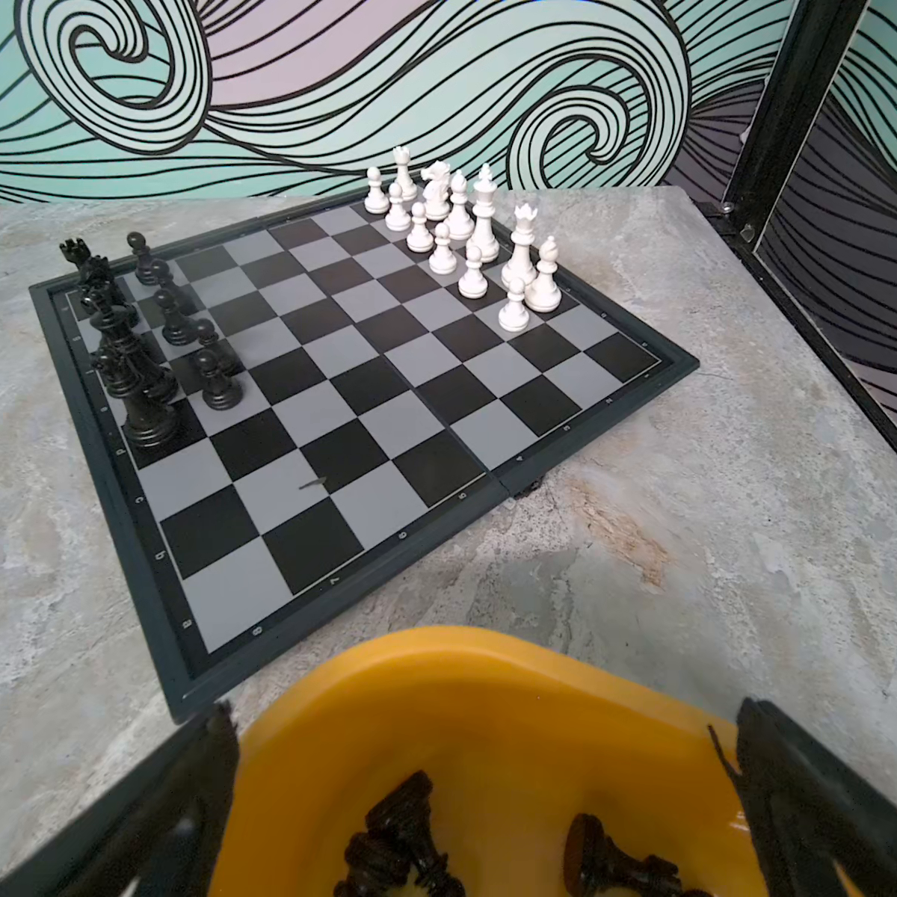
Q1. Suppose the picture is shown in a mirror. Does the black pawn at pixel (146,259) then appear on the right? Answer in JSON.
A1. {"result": "yes"}

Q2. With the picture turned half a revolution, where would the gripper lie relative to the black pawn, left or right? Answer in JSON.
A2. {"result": "left"}

